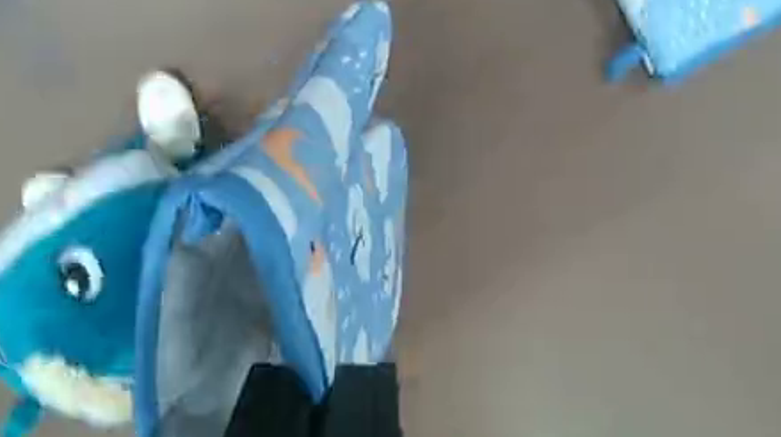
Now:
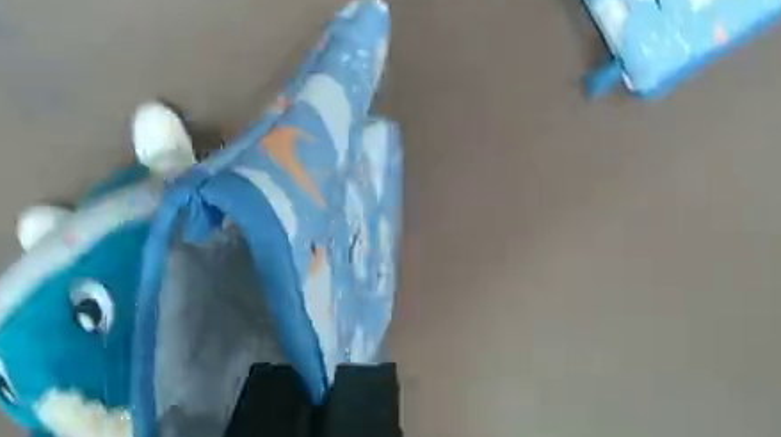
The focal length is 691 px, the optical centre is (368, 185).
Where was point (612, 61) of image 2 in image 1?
[633, 42]
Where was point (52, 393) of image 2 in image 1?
[38, 357]
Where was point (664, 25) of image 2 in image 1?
[689, 5]
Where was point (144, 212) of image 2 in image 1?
[142, 182]
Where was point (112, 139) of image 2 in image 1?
[116, 106]
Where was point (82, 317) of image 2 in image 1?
[70, 283]
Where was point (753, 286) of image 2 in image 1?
[775, 282]
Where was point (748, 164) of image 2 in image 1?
[774, 154]
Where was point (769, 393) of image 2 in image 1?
out of view
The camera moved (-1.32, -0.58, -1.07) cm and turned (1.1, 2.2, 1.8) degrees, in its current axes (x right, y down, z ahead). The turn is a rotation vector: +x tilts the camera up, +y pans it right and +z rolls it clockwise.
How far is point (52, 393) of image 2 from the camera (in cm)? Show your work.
Same point in image 1: (38, 357)
Lens distortion: small
With the camera's turn undone = (38, 357) rotated by (-1.1, -2.2, -1.8) degrees = (9, 386)
Shift in x = 9 − 52 = -43 px
Pixels from centre = 9 − 368 = -359 px
Depth = (focal length × move right − pixels from centre × move ahead) ÷ shift = (691 × (-1.32) − (-359) × (-1.07)) ÷ (-43) = (-912.12 − 384.13) ÷ (-43) = -1296.25 ÷ (-43) = 30.1 cm
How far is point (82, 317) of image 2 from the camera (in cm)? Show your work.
Same point in image 1: (70, 283)
Lens distortion: small
With the camera's turn undone = (70, 283) rotated by (-1.1, -2.2, -1.8) degrees = (41, 308)
Shift in x = 41 − 82 = -41 px
Pixels from centre = 41 − 368 = -327 px
Depth = (focal length × move right − pixels from centre × move ahead) ÷ shift = (691 × (-1.32) − (-327) × (-1.07)) ÷ (-41) = (-912.12 − 349.89) ÷ (-41) = -1262.01 ÷ (-41) = 30.8 cm
